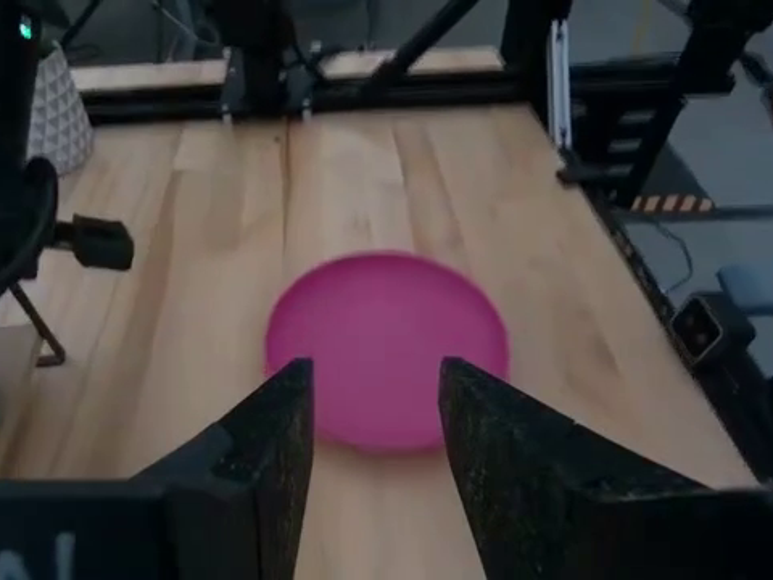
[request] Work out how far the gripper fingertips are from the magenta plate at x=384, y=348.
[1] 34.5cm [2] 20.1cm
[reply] [1] 34.5cm
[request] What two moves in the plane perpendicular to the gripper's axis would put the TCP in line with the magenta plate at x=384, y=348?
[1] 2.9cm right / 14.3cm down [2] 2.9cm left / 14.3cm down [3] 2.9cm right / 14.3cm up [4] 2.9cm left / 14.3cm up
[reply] [1] 2.9cm right / 14.3cm down
